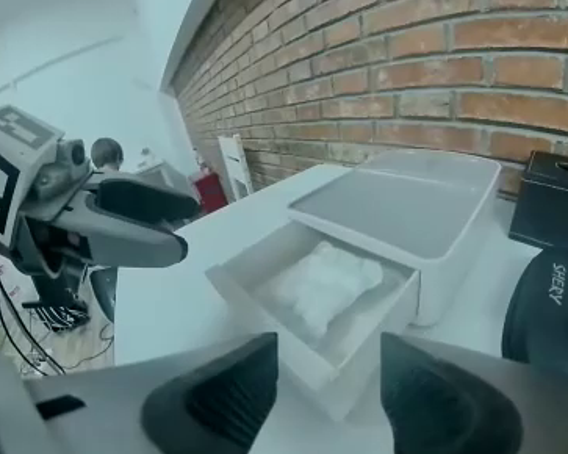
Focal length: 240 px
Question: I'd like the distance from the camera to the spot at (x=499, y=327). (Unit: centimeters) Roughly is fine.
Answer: Estimated at 15 centimeters.

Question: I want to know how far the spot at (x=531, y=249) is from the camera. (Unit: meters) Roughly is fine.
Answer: It's roughly 0.20 meters from the lens.

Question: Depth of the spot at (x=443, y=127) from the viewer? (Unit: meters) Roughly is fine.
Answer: Looks like 0.34 meters.

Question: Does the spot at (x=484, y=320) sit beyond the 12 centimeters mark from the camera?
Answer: yes

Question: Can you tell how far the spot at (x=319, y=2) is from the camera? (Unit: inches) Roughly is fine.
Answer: I'd estimate 16 inches.

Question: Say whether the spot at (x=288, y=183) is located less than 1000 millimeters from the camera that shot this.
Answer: yes

